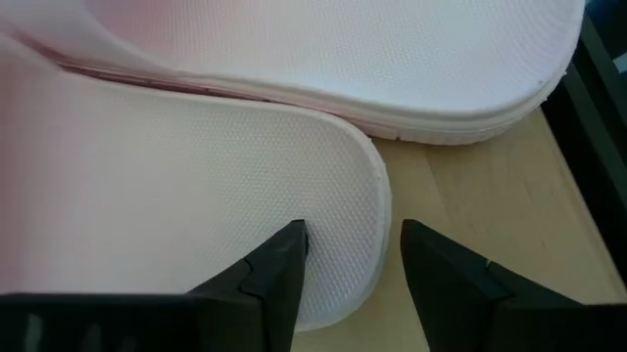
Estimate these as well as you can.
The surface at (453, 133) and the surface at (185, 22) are 12.4 cm apart.
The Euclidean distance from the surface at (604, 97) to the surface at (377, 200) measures 10.1 cm.
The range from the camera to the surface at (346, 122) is 11.9 cm.
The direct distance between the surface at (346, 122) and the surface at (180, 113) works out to 7.0 cm.
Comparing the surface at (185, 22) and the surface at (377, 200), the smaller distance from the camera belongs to the surface at (377, 200).
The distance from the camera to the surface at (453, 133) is 11.6 cm.
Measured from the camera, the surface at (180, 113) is 13.3 cm away.
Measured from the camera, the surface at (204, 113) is 13.1 cm away.
